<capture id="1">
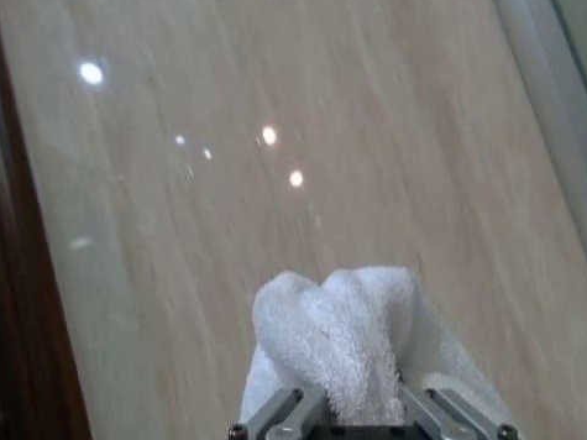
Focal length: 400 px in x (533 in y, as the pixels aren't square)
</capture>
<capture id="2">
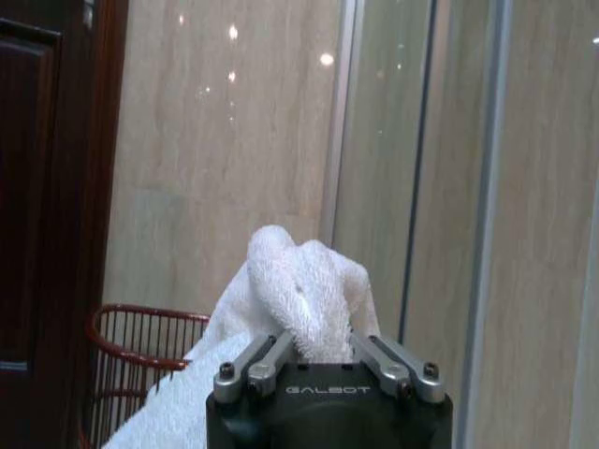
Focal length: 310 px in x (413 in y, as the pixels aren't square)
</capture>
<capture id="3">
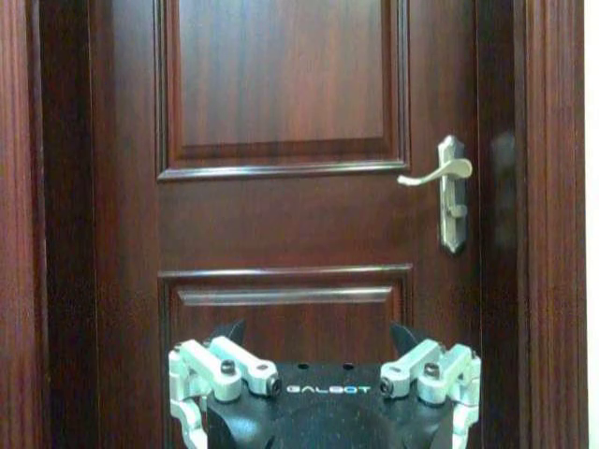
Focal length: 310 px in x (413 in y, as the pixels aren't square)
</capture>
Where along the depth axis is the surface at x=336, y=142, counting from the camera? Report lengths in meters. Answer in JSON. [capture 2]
{"result_m": 0.748}

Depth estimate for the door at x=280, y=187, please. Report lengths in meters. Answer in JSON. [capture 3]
{"result_m": 0.523}

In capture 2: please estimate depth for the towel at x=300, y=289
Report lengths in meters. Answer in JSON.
{"result_m": 0.193}

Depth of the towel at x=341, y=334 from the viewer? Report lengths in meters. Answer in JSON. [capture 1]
{"result_m": 0.184}

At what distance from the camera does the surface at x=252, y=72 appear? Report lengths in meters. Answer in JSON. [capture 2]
{"result_m": 0.746}

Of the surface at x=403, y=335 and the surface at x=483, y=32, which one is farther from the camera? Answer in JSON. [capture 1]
{"result": "surface at x=483, y=32"}

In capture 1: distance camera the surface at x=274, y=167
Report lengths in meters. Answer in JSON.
{"result_m": 0.392}

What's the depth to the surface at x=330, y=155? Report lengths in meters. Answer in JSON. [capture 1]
{"result_m": 0.384}

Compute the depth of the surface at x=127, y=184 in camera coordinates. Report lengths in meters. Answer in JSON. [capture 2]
{"result_m": 0.699}

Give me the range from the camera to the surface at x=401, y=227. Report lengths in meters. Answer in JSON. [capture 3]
{"result_m": 0.516}

